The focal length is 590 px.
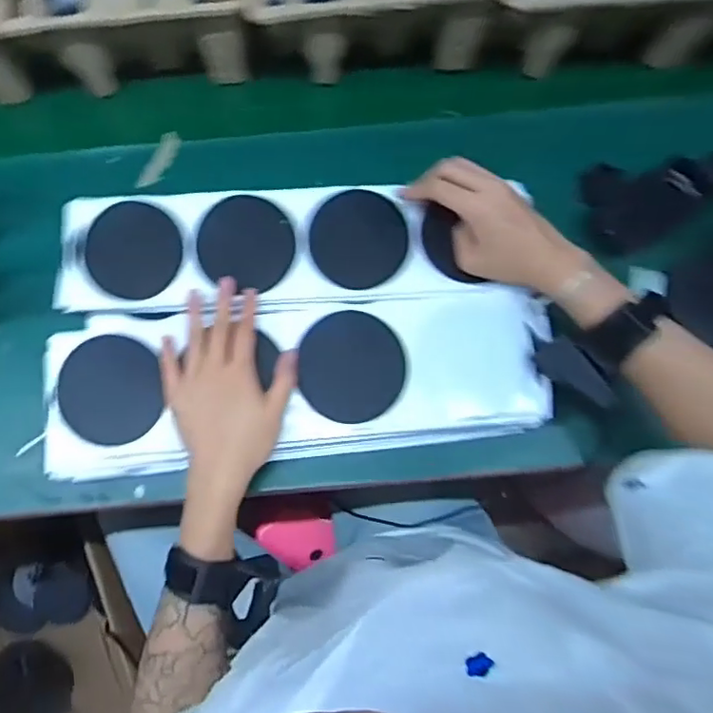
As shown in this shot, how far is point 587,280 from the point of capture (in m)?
0.487

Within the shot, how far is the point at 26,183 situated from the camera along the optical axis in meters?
0.531

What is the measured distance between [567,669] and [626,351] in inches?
10.74

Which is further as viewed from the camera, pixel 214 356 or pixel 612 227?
pixel 612 227

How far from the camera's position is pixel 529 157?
0.615 metres

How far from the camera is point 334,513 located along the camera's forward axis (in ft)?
2.322

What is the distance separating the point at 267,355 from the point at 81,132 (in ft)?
1.177

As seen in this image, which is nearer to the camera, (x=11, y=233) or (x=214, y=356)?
(x=214, y=356)

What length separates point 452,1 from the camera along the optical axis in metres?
0.521

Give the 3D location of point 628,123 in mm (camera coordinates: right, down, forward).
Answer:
(261, -226, 604)

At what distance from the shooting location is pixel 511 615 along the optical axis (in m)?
0.301

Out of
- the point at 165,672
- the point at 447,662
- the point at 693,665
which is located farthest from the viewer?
the point at 165,672

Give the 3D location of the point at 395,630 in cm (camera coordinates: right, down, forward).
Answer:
(1.9, 14.5, 31.7)

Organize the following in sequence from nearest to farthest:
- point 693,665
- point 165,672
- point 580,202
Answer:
point 693,665, point 165,672, point 580,202

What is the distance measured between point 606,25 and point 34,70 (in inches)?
22.41

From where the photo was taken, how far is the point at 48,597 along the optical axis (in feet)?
3.604

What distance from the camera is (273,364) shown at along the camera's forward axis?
18.92 inches

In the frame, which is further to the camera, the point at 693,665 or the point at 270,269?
the point at 270,269

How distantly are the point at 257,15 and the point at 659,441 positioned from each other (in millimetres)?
475

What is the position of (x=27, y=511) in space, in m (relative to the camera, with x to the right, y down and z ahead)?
(-0.291, 0.137, 0.496)

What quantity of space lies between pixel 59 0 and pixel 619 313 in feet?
1.758

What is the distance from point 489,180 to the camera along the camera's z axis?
0.486 metres

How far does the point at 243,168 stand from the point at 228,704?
21.03 inches
